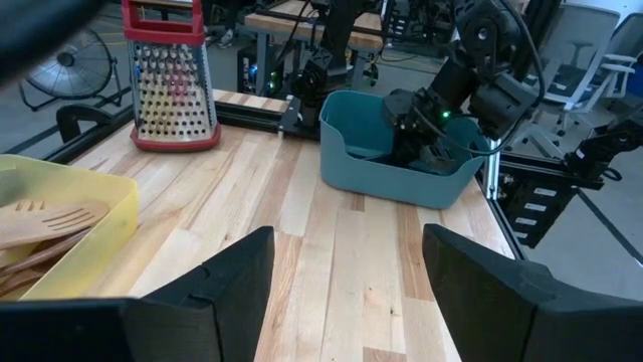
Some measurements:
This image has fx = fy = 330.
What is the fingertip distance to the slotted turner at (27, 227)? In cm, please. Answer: 43.1
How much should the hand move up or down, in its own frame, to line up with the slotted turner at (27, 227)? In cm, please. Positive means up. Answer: -11.6
